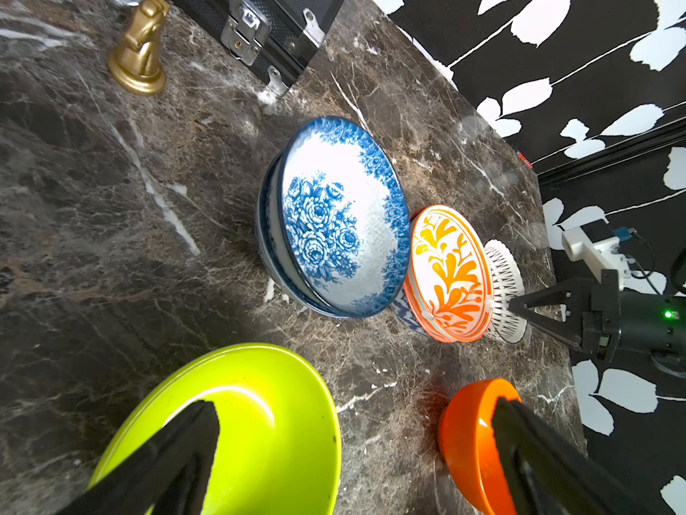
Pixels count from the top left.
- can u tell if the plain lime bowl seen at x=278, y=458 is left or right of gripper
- Left.
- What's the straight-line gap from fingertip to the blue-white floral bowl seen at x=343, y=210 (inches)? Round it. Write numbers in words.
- Six inches.
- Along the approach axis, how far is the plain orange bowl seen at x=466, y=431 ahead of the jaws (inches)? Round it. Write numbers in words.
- Four inches.
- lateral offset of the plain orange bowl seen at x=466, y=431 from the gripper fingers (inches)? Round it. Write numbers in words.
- Four inches to the right.
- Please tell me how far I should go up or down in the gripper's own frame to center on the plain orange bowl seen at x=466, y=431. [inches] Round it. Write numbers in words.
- Six inches down.
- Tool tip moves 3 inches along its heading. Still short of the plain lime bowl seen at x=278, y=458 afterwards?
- No.
